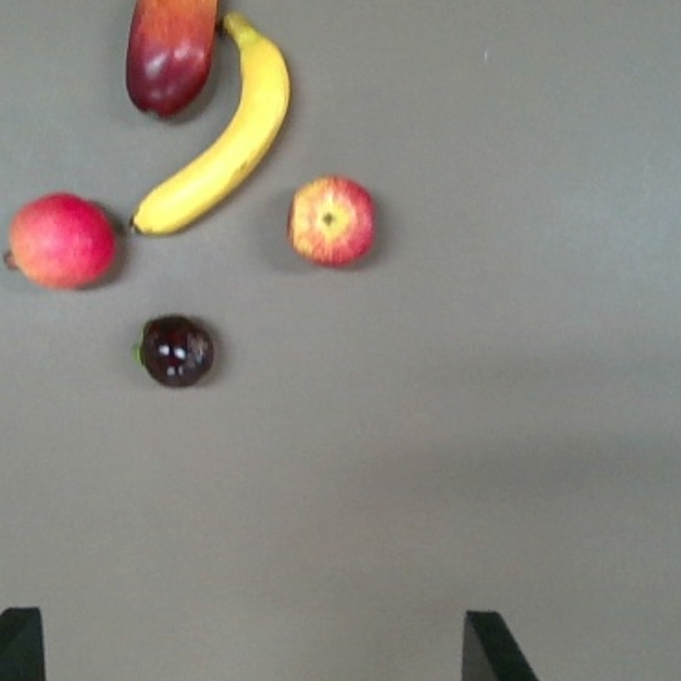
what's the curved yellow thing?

it's a banana.

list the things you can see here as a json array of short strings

["banana", "red and yellow apple", "pinkish red round fruit", "dark purple round fruit with a green bit", "long red and orange fruit", "gripper fingers", "grey surface"]

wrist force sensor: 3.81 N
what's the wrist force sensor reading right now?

the wrist force sensor reads 3.81 N.

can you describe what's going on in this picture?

a handful of fruits, which may be fake, are spread over the upper left of a plain grey surface. the rest of the surface is mostly empty. two dark gripper fingers poke in at the bottom edge.

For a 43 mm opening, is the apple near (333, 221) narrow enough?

Nope

